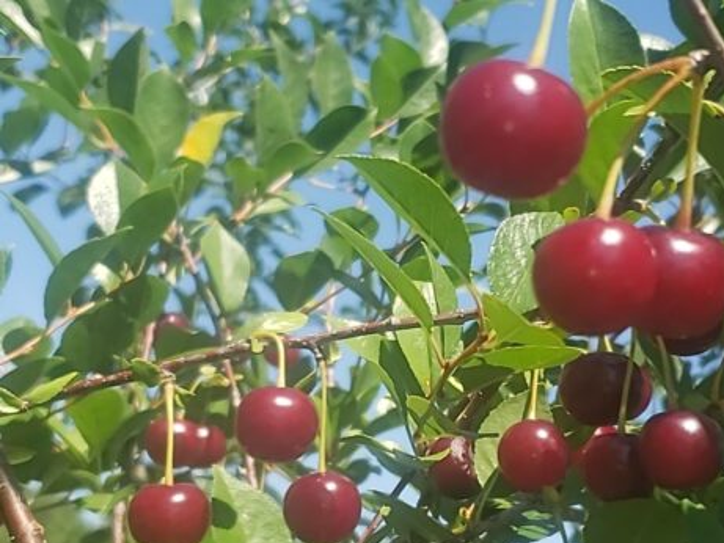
Query: Say the depth of the dark red cherry seen at (512, 129). Report lengths in inches. Don't use digits.
Result: ten inches
Query: Before I pick it up, is the dark red cherry seen at (512, 129) wider than 2 inches? Reply YES or NO.
Result: NO
Query: Which is nearer to the camera, would you say: the cherry stem seen at (691, 154) or the green leaf seen at (252, 537)?
Result: the cherry stem
